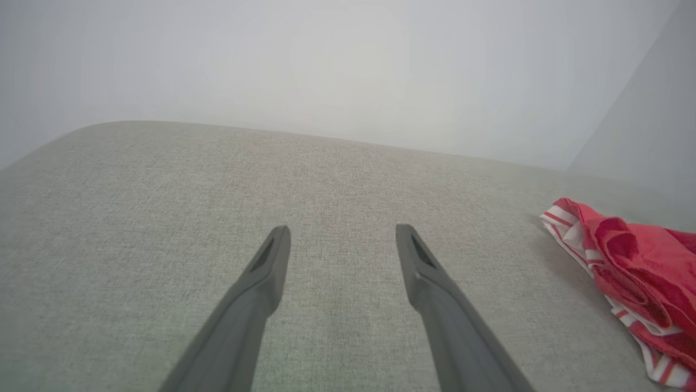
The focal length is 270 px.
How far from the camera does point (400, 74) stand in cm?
52.9

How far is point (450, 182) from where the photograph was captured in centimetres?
31.6

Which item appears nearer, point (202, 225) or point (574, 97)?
point (202, 225)

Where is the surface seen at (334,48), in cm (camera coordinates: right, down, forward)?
(-2.5, -25.8, 49.2)

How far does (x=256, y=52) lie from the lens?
0.486 metres

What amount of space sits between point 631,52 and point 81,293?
93.8 cm

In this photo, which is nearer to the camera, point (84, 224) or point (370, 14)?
point (84, 224)

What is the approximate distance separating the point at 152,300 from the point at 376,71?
50.1cm

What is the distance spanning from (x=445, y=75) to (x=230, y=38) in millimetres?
418

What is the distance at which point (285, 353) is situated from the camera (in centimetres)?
14.8

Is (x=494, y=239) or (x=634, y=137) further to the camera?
(x=634, y=137)

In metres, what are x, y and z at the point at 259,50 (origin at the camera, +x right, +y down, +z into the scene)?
(-0.163, -0.251, 0.484)

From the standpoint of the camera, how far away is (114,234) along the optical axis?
0.645 feet

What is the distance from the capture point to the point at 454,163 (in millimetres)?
362

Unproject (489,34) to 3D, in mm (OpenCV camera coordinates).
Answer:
(270, -291, 499)

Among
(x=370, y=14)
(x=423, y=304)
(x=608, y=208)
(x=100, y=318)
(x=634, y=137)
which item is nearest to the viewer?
(x=423, y=304)

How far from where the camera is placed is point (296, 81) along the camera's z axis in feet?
1.711

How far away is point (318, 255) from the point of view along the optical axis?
203mm

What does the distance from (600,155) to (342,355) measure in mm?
880

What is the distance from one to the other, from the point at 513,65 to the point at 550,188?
1.071ft

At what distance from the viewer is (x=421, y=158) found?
1.188ft

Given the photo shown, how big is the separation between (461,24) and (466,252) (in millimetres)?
455

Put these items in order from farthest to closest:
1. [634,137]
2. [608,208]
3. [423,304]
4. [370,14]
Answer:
[634,137] > [370,14] > [608,208] > [423,304]
